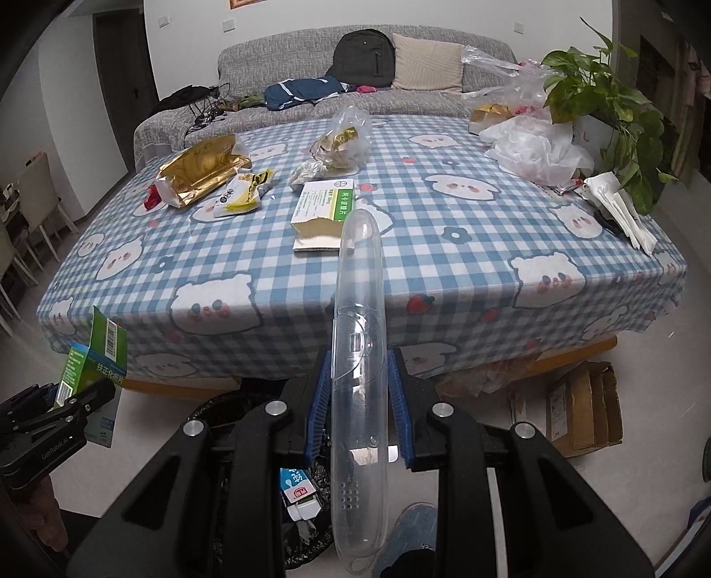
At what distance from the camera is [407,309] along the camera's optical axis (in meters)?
0.236

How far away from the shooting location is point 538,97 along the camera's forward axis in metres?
0.401

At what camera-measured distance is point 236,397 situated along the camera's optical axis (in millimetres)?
365

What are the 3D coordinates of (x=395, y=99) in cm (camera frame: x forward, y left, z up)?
(97.7, -14.4, 82.4)

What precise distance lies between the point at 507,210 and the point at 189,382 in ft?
2.037

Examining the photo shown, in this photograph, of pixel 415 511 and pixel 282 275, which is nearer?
pixel 282 275

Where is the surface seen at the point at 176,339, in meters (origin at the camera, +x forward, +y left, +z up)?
(0.255, 0.211, -0.056)

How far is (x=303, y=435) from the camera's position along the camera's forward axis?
68mm

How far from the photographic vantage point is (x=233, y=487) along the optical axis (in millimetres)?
45

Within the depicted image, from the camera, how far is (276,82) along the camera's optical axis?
1210 mm

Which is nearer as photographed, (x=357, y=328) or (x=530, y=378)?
(x=357, y=328)

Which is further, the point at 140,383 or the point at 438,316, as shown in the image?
the point at 140,383

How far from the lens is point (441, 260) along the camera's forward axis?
0.824 ft

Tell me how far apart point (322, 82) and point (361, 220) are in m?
1.395

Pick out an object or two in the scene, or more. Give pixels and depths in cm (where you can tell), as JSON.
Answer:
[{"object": "potted plant", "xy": [613, 116]}, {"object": "long clear plastic case", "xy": [359, 338]}, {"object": "small milk carton", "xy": [299, 494], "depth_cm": 43.2}, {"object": "sofa", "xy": [318, 61], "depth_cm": 117.1}, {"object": "clear bag", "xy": [347, 142]}, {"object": "gold foil bag", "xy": [200, 171], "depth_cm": 37.5}]

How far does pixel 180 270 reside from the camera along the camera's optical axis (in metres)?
0.259

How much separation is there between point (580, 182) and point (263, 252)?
528 mm

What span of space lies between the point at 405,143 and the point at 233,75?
59.93 inches
